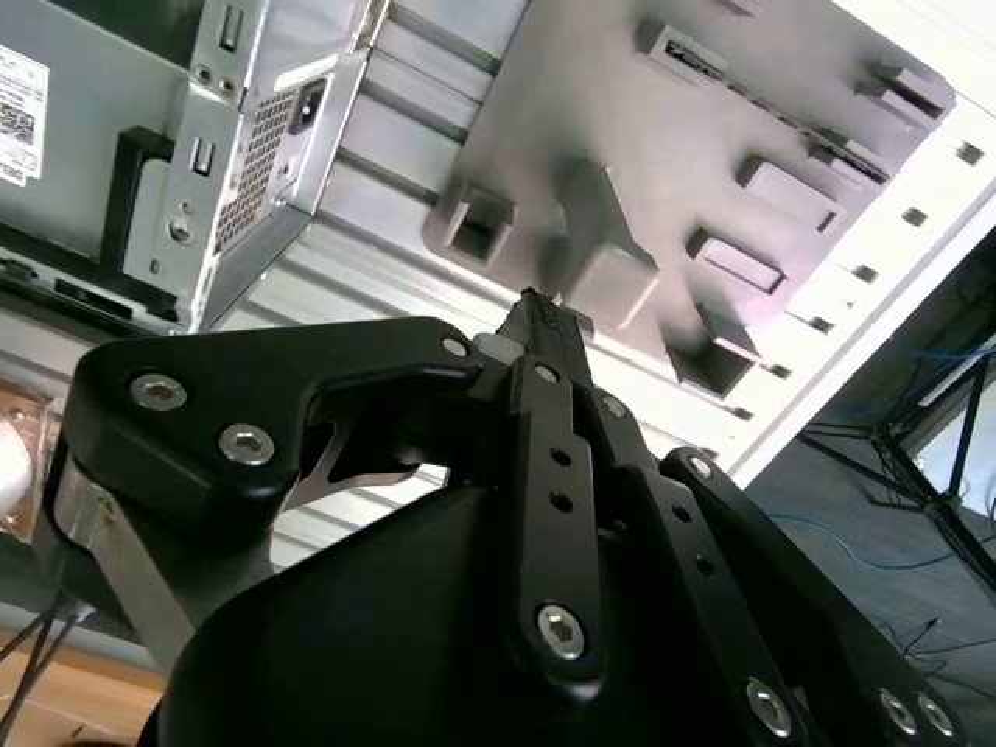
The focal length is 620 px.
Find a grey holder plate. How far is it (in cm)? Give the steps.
Pixel: (648, 190)
Edges: (505, 62), (842, 233)
Size in the image = √((842 − 505)² + (233 − 62)²) = 378 px
Physical size ≈ 21.3 cm
Distance = focal length × physical size / size in the image = 620 × 21.3 / 378 = 34.9 cm
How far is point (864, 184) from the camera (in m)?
0.315
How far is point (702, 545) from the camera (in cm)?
9.0
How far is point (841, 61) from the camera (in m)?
0.307
